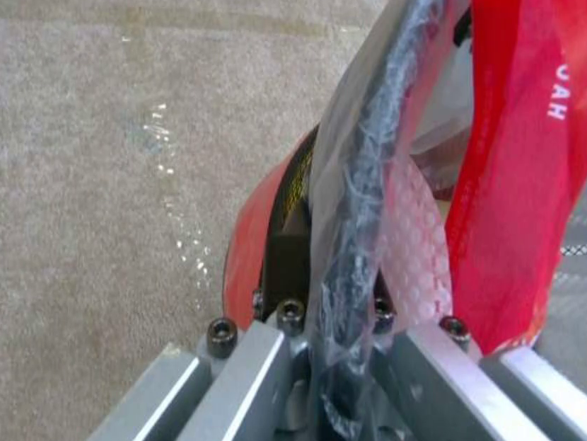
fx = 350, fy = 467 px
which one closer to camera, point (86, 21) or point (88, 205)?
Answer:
point (88, 205)
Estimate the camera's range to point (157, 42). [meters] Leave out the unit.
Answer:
0.609
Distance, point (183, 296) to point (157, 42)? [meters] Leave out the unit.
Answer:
0.365
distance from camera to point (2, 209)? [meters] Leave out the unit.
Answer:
0.398
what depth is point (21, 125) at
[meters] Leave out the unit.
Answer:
0.448
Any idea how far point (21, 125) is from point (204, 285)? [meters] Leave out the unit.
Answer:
0.293
